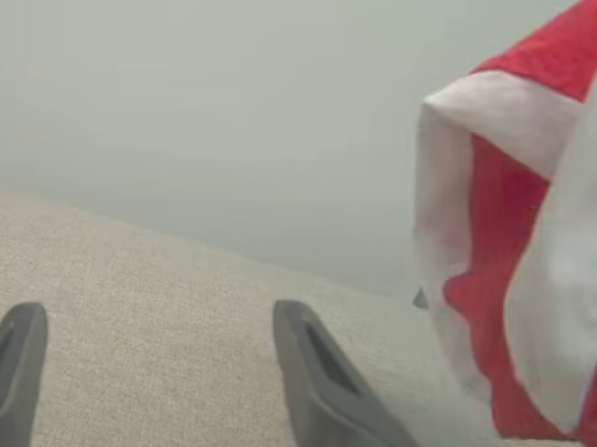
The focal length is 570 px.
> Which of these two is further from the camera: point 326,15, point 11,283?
point 326,15
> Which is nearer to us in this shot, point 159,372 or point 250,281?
point 159,372
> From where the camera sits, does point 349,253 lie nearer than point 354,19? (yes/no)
no
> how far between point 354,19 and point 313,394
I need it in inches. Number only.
25.8
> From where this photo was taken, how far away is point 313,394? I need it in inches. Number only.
3.2
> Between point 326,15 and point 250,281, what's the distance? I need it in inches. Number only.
14.6
